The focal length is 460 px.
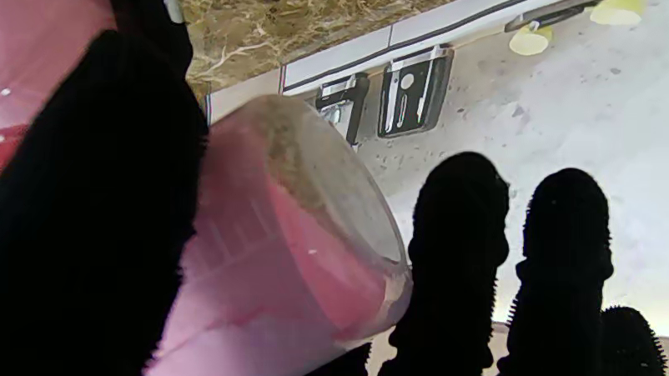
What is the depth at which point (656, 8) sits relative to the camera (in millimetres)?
371

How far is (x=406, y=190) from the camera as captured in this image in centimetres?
52.3

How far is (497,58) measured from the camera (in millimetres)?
481

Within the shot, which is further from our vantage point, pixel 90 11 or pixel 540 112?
pixel 540 112

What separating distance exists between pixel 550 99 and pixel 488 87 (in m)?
0.076

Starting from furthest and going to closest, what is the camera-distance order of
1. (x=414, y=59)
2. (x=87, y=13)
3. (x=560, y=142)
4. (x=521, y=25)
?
1. (x=414, y=59)
2. (x=521, y=25)
3. (x=560, y=142)
4. (x=87, y=13)

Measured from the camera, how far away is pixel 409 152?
0.538 meters

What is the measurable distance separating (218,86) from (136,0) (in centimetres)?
63.1

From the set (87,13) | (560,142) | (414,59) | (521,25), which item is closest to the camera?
(87,13)

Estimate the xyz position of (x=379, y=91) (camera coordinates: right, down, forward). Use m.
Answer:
(0.061, -0.126, 0.610)

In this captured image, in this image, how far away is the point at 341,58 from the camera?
26.07 inches

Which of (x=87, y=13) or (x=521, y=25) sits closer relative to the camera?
(x=87, y=13)

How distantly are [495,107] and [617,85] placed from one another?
118 mm

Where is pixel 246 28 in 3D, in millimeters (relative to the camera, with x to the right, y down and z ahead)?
(-106, -195, 600)

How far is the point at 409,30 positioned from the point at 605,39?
0.245 m

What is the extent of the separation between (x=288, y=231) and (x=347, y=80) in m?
0.602

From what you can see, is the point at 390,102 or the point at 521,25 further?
the point at 390,102

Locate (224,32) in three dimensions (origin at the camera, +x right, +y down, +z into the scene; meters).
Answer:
(-0.134, -0.193, 0.609)

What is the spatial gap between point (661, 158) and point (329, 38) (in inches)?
16.85

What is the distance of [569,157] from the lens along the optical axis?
38.7 centimetres

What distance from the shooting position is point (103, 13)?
0.159 metres

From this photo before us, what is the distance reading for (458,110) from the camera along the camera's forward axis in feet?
1.642

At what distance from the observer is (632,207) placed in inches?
13.26
